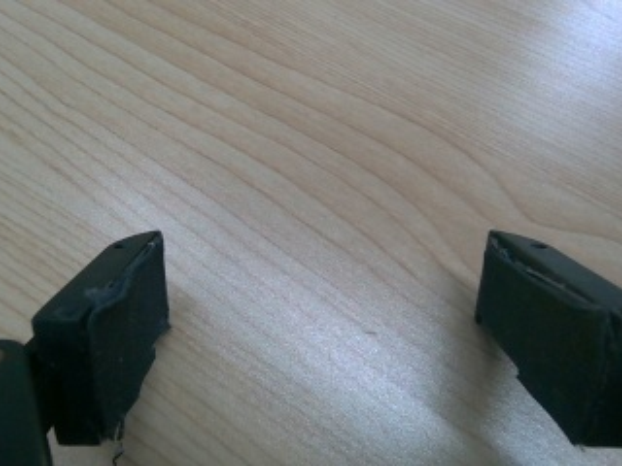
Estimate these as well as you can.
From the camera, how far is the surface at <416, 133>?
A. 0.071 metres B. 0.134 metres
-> B
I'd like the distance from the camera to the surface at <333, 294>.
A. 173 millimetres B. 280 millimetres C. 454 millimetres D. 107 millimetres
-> D
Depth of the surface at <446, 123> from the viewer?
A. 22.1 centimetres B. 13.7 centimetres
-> B
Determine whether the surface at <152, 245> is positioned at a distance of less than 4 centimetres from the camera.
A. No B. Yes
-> A
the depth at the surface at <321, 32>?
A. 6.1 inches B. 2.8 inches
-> A
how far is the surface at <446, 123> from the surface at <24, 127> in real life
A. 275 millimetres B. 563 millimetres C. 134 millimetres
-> C
